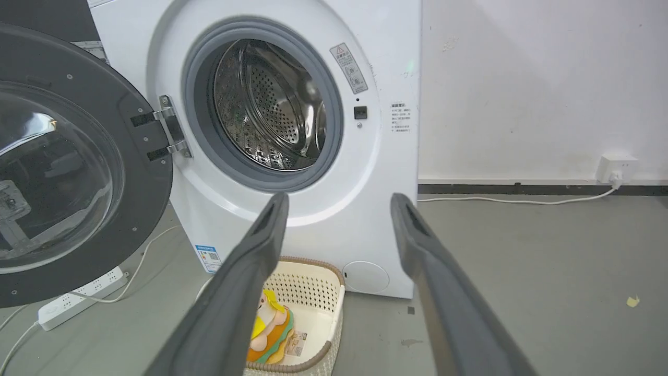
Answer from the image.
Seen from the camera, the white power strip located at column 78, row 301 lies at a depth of 0.752 metres.
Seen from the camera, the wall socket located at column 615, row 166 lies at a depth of 0.811 metres.
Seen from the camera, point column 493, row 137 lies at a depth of 0.903 metres.
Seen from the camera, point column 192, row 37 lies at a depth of 0.462 metres.
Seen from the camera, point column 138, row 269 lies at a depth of 0.892 metres.
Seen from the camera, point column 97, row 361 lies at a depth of 0.599 metres.
